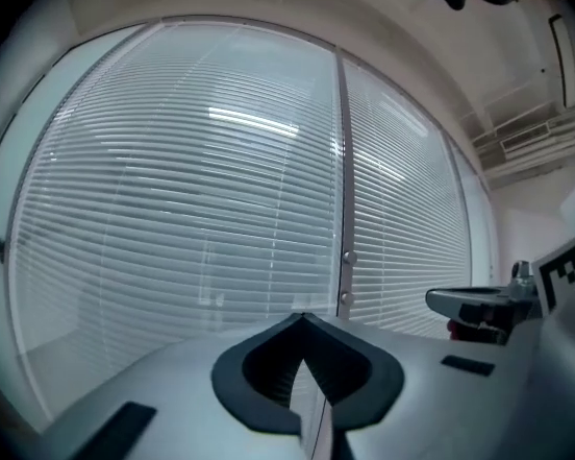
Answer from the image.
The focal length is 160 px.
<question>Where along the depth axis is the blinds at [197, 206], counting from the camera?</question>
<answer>18 cm</answer>
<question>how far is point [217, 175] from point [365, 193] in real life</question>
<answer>26 cm</answer>
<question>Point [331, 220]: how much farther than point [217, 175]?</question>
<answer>5 cm</answer>
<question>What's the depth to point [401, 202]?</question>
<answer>32 cm</answer>
